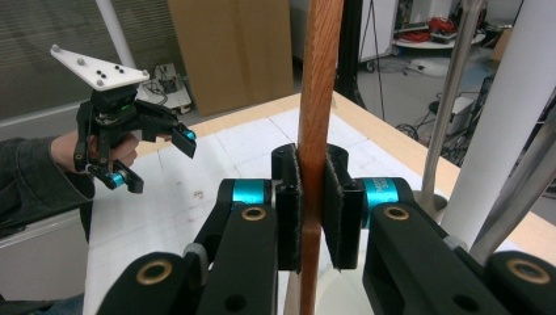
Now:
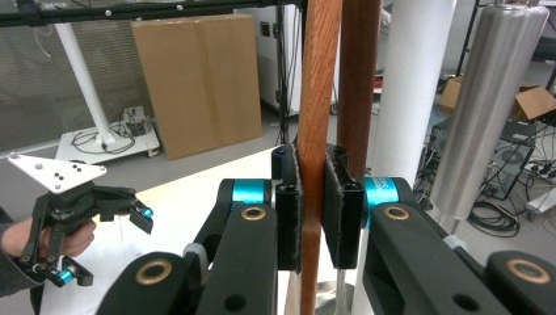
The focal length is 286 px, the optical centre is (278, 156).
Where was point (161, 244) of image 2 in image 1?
[201, 175]
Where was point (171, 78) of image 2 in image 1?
[201, 30]
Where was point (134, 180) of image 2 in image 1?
hidden
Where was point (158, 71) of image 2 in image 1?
[188, 22]
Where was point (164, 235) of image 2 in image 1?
[203, 167]
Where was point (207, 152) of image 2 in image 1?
[238, 109]
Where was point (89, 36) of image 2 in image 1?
out of view
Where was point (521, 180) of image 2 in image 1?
out of view
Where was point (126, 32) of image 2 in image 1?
out of view
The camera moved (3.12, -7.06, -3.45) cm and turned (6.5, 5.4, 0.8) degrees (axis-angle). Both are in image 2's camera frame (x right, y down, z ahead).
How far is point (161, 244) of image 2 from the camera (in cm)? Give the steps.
Match in image 1: (201, 175)
Lens distortion: small
Without the rotation = (201, 175) rotated by (-6.5, -5.4, -0.8) degrees = (170, 210)
Disparity in y = 210 - 244 = -34 px
Pixels from centre = 210 - 156 = 54 px
Depth = (focal length · move down - pixels from centre · move ahead) / disparity = (286 · (-7.06) - 54 · (-3.45)) / (-34) = (-2019.16 - (-186.3)) / (-34) = -1832.86 / (-34) = 53.9 cm
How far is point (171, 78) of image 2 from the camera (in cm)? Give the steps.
Match in image 1: (201, 30)
Lens distortion: small
Without the rotation = (201, 30) rotated by (-6.5, -5.4, -0.8) degrees = (174, 65)
Disparity in y = 65 - 78 = -13 px
Pixels from centre = 65 - 156 = -91 px
Depth = (focal length · move down - pixels from centre · move ahead) / disparity = (286 · (-7.06) - (-91) · (-3.45)) / (-13) = (-2019.16 - 313.95) / (-13) = -2333.11 / (-13) = 179.5 cm
